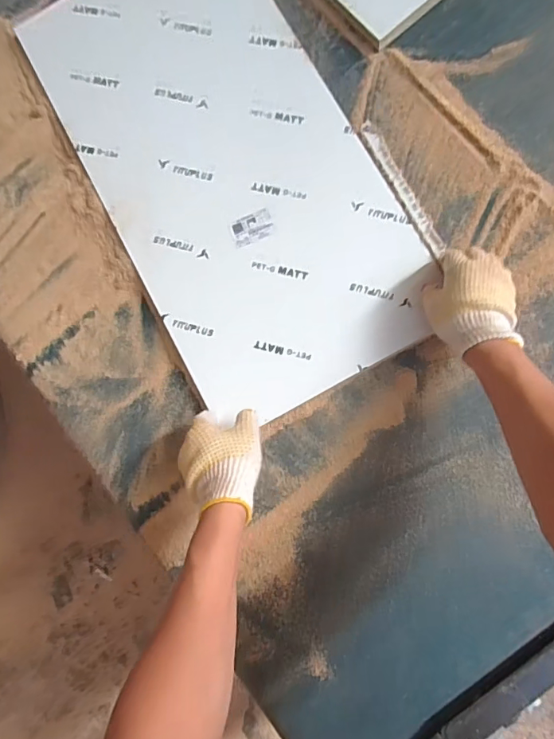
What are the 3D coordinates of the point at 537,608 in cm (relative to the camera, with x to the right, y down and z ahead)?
(31.4, 28.7, 51.6)

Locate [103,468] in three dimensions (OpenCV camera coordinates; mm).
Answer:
(-236, 141, 650)

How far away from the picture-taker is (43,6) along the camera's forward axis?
2.659ft

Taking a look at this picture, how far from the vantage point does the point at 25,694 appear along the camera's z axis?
130.5cm

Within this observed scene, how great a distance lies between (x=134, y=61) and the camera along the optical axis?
2.482ft

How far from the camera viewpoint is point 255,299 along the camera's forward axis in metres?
0.65

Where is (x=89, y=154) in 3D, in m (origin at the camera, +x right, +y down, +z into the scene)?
(-0.263, -0.296, 0.734)

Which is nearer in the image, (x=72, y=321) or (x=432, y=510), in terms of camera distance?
(x=432, y=510)

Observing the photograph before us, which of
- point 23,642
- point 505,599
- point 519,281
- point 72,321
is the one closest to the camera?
point 505,599

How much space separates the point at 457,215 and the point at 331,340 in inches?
9.38

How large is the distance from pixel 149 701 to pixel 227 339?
1.386 ft

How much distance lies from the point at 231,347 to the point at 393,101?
1.341ft

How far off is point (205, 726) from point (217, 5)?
35.26 inches

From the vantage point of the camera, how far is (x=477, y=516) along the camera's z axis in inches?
21.76

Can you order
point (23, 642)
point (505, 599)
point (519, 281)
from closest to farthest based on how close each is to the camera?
point (505, 599) → point (519, 281) → point (23, 642)

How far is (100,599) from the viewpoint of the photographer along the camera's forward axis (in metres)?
1.34

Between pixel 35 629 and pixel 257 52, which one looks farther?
pixel 35 629

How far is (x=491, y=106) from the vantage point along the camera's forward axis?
67.0 cm

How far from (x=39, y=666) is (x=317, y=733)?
114.6 cm

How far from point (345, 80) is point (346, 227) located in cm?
22.4

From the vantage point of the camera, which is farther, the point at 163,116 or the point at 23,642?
the point at 23,642

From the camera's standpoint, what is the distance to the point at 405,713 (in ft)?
1.70

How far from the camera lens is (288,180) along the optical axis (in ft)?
2.23
